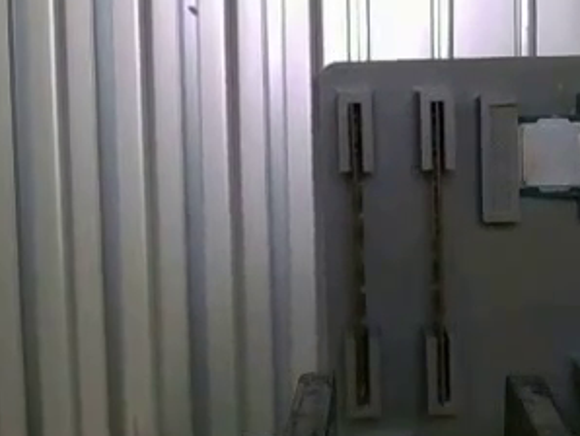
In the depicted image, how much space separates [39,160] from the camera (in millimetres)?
372

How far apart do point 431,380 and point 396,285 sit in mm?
45

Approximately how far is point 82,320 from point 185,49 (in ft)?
0.451

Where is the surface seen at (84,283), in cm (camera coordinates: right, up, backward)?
(-9.6, -3.0, -37.9)

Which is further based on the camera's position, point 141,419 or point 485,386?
point 141,419

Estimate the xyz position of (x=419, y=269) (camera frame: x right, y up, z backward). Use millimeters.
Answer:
(61, -24, -356)

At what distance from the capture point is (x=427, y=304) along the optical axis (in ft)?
1.176

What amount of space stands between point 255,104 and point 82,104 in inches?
3.18

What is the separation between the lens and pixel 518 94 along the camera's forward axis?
0.341 metres

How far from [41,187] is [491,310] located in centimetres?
21.9

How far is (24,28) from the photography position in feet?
1.201

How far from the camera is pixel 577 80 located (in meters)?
0.339

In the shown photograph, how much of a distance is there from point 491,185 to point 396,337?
8.4 cm

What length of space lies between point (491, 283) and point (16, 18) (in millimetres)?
254

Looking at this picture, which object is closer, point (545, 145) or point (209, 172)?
point (545, 145)

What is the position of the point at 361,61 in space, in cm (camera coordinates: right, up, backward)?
(3.3, 7.2, -34.8)

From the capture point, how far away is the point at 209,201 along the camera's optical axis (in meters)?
0.369

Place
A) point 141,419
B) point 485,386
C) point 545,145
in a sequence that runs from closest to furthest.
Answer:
1. point 545,145
2. point 485,386
3. point 141,419

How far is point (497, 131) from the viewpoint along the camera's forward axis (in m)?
0.339

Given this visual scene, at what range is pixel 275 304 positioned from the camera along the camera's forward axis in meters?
0.374

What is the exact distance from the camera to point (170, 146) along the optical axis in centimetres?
36.7

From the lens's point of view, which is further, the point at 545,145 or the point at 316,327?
the point at 316,327

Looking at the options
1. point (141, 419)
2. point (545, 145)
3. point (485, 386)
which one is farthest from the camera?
point (141, 419)
